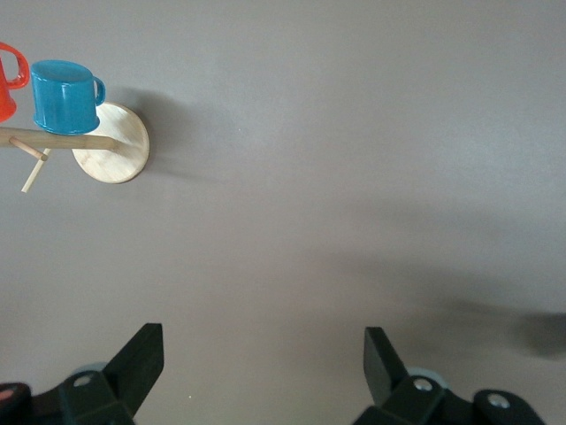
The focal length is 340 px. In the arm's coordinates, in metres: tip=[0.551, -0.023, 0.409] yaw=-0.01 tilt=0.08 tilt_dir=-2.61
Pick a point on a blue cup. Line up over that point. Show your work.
Blue cup: at (65, 97)
Spot straight below the gripper: (296, 221)
Error right in the image ≈ -0.271 m
Error up in the image ≈ 0.178 m
Image right, in the arm's axes = (cos(yaw), sin(yaw)) = (cos(-0.01), sin(-0.01)) = (1.000, -0.010)
Image up, in the arm's axes = (-sin(yaw), cos(yaw)) = (0.010, 1.000)
Move = error right * image right + error up * image up = -0.271 * (1.000, -0.010) + 0.178 * (0.010, 1.000) = (-0.269, 0.181) m
New position = tip + move = (0.551, -0.023) + (-0.269, 0.181) = (0.282, 0.158) m
Length of the move = sqrt((-0.269)^2 + 0.181^2) = 0.324 m
Lined up before the move (within 0.02 m)? 0.324 >= 0.02, so no
